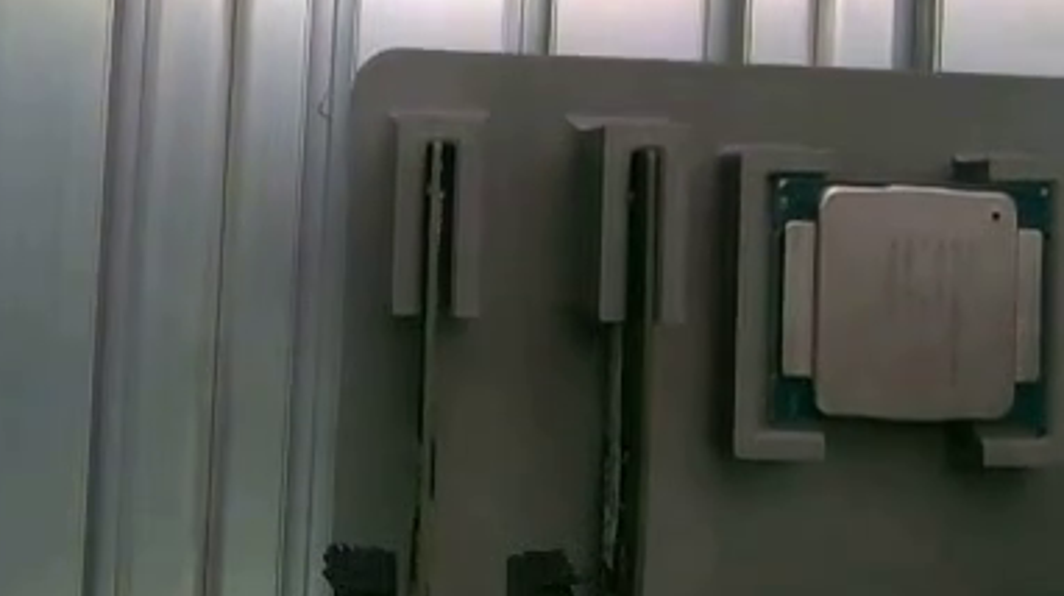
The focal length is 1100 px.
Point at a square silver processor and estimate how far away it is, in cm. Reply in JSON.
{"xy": [917, 299], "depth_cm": 20.1}
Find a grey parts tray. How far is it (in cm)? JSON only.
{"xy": [973, 566], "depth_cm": 21.3}
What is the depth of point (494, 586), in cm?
21.0
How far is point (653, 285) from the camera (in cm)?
18.9
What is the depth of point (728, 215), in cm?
21.0
